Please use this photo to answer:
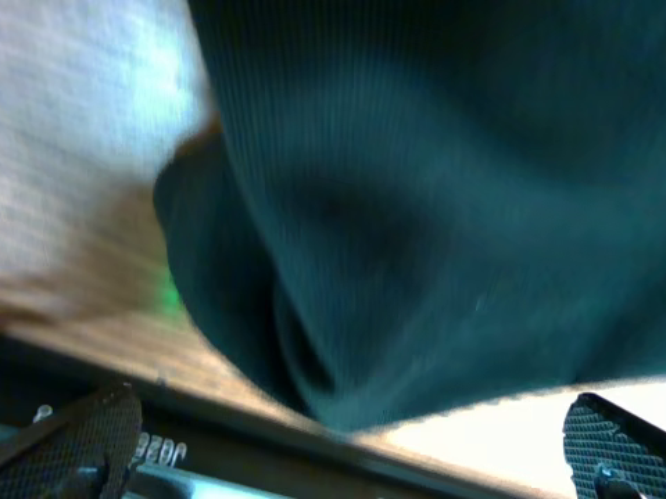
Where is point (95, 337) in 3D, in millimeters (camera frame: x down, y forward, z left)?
(28, 147, 76)

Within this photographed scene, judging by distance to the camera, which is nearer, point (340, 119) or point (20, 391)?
point (340, 119)

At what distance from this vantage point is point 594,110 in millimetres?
76

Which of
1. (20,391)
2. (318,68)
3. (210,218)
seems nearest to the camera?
(318,68)

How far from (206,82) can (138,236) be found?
0.047 metres

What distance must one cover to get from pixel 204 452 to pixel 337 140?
11.9cm

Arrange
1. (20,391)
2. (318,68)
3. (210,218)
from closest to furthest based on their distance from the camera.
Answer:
(318,68)
(210,218)
(20,391)

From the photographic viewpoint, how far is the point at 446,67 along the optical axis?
0.074 meters

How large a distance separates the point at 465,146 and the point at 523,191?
0.016 meters

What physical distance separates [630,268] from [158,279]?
11.5cm

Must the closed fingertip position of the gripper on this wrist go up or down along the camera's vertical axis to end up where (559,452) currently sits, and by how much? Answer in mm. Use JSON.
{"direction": "down", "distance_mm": 46}

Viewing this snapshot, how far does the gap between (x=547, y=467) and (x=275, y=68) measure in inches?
7.51

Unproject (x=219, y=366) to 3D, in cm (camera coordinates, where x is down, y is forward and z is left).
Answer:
(3.9, 15.2, 3.8)

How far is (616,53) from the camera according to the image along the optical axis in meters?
0.070

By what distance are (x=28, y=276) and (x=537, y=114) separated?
13.5 centimetres

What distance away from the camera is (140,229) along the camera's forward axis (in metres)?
0.110

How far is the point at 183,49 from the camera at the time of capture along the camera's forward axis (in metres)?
0.078

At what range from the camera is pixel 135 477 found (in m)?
0.139

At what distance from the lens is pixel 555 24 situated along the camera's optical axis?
68mm

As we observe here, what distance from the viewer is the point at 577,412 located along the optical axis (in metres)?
0.089

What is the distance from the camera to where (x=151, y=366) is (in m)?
0.157

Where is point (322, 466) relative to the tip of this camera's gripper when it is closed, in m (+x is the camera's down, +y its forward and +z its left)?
(0.050, 0.079, 0.008)

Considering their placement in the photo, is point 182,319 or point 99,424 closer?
point 99,424

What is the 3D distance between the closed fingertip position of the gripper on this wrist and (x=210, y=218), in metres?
0.050

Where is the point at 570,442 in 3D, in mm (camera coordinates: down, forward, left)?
(41, 92, -50)

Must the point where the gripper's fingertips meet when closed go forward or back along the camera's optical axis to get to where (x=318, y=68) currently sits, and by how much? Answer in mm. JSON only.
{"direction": "back", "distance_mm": 22}

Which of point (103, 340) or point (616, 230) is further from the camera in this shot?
point (103, 340)
